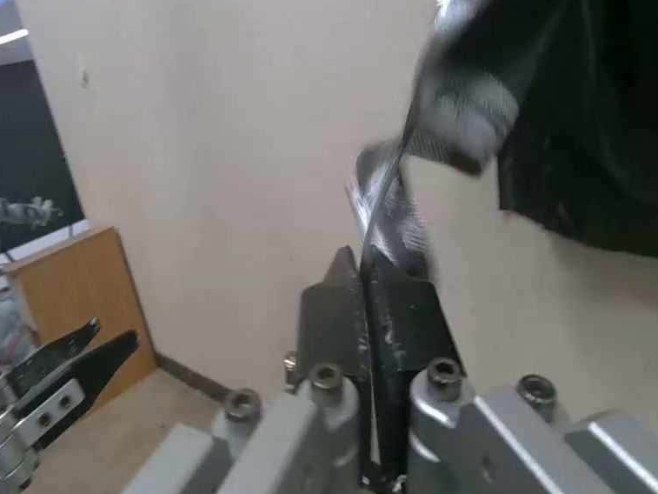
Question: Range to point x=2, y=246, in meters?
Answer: 2.196 m

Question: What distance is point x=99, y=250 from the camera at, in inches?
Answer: 53.1 in

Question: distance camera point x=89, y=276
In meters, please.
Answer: 1.330 m

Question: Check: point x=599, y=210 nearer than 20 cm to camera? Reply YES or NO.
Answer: NO

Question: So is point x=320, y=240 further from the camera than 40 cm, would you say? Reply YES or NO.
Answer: YES

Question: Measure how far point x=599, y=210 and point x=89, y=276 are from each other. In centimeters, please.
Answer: 139.7 cm

